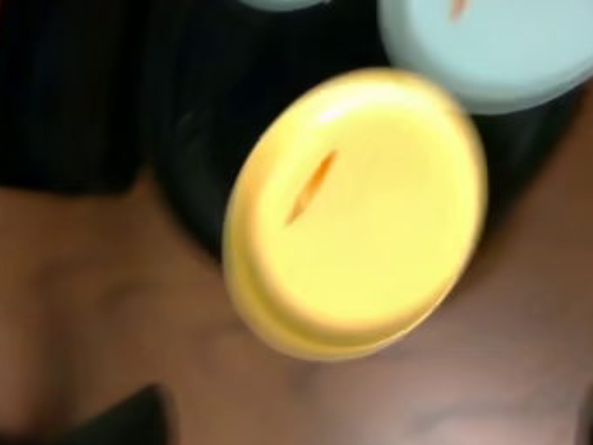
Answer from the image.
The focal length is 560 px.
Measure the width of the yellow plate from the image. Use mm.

200 mm

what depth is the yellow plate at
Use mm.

386 mm

